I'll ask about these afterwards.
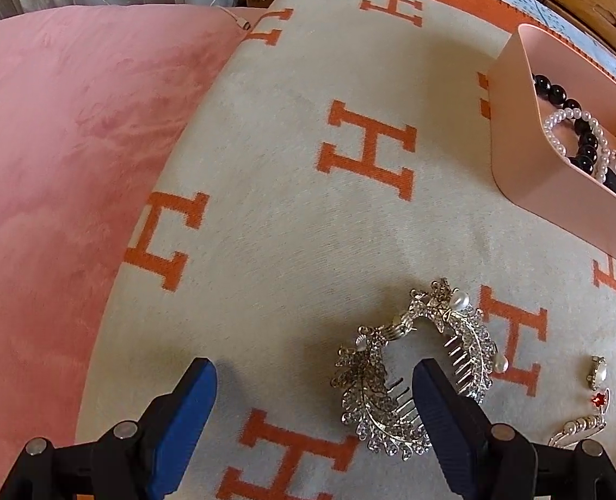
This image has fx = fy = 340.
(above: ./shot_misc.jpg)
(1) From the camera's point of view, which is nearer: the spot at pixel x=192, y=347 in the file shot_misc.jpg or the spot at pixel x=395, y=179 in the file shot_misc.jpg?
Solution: The spot at pixel x=192, y=347 in the file shot_misc.jpg.
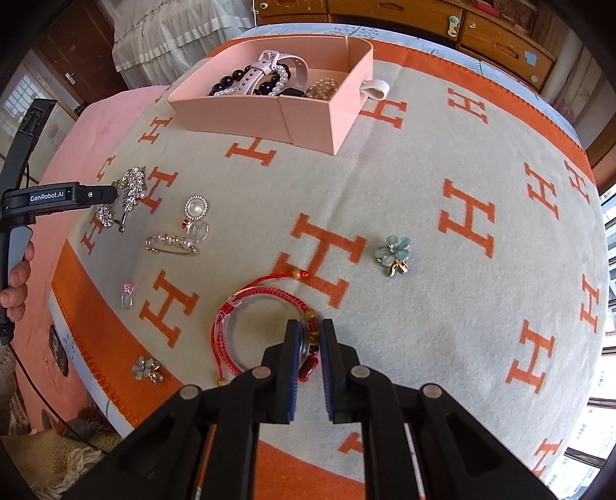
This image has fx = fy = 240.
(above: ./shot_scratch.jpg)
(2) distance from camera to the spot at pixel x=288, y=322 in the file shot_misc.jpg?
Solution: Approximately 5.1 in.
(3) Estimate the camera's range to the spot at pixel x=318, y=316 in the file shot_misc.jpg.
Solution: Approximately 5.2 in.
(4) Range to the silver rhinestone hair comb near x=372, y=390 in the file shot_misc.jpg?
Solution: Approximately 4.5 in.
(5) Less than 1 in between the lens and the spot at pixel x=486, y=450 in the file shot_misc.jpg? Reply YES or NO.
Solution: NO.
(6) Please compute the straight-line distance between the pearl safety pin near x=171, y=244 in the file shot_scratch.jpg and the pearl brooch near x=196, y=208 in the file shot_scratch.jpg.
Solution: Approximately 1.4 in.
